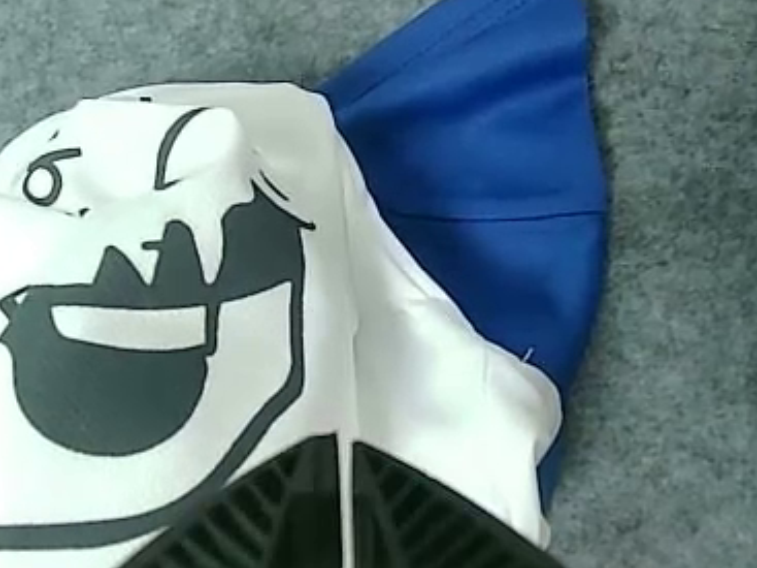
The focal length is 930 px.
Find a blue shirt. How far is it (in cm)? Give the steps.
Pixel: (487, 160)
Edges: (433, 6), (591, 324)
Size in the image = √((591 - 433)² + (324 - 6)²) = 355 px
Physical size ≈ 10.5 cm
Distance = focal length · physical size / size in the image = 930 · 10.5 / 355 = 27.5 cm
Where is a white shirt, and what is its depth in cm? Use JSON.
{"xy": [151, 345], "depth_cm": 18.8}
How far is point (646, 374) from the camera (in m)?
0.263
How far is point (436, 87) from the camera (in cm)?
27.1
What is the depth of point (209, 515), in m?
0.112
